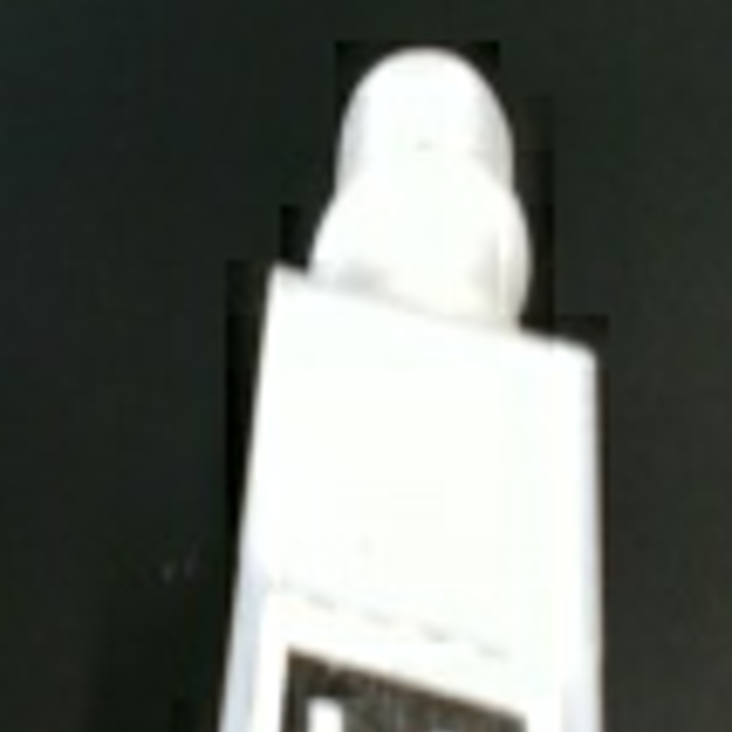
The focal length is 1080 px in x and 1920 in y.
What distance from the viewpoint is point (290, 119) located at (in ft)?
0.487

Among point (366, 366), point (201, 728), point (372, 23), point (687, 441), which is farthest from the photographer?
point (372, 23)

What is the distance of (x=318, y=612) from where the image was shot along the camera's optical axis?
8.6cm

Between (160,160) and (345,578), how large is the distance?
6.6 centimetres

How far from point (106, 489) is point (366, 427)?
0.044 metres

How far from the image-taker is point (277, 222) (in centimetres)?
14.2

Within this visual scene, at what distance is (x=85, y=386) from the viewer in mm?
129

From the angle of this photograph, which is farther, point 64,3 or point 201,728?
point 64,3

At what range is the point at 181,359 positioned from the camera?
13.2 cm

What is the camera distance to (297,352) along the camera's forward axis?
9.5 centimetres

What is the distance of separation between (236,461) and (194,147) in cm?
2.9

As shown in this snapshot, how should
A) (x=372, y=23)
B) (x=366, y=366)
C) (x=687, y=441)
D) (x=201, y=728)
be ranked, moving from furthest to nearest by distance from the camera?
(x=372, y=23) → (x=687, y=441) → (x=201, y=728) → (x=366, y=366)

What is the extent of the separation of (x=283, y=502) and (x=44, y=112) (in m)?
0.070

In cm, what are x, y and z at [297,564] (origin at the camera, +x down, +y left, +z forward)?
(0.9, 0.6, 8.8)

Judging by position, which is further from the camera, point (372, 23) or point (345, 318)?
point (372, 23)

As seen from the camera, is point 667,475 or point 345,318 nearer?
point 345,318

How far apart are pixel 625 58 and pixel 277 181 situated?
53 millimetres

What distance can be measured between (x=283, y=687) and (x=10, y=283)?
0.213 feet

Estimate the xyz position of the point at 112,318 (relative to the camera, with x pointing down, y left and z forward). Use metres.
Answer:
(-0.003, 0.031, 0.133)

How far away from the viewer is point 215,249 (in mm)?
139

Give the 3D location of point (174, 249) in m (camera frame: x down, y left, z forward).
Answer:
(-0.008, 0.025, 0.138)

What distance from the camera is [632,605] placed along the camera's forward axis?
5.04 inches

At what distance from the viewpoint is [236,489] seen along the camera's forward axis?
0.415 feet
